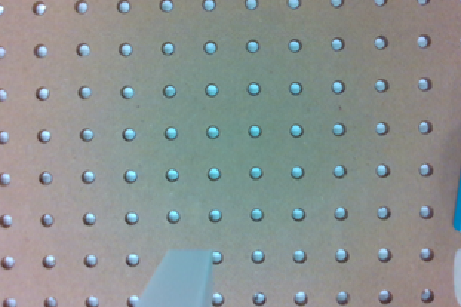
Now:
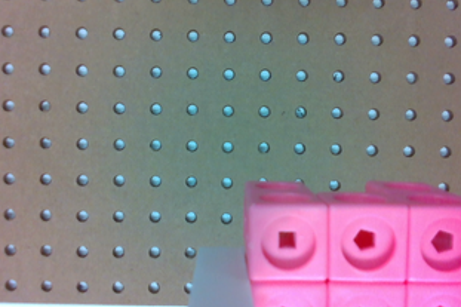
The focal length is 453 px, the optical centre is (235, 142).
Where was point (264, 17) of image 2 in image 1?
[171, 235]
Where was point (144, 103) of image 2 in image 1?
out of view
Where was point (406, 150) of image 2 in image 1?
out of view
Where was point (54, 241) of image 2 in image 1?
out of view
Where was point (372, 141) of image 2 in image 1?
out of view
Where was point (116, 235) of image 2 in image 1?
out of view
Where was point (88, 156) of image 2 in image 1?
out of view
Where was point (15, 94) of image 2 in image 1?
out of view
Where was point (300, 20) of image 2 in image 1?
[212, 237]
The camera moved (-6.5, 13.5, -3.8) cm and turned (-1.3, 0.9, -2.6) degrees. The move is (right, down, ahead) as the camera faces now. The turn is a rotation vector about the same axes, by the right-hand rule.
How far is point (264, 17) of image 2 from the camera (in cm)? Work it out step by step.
In image 1: (171, 235)
Lens distortion: small
With the camera's turn undone = (171, 235) rotated by (1.3, -0.9, 2.6) degrees = (160, 221)
Parallax in y = 221 − 17 = 204 px
Pixels from centre = 221 − 142 = 79 px
Depth = (focal length × move down − pixels from centre × move ahead) / parallax = (453 × 13.5 − 79 × (-3.8)) / 204 = (6115.5 − (-300.2)) / 204 = 6415.7 / 204 = 31.4 cm
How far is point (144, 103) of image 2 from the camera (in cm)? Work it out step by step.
In image 1: out of view, so can't triangulate
Estimated depth ≈ 31.7 cm
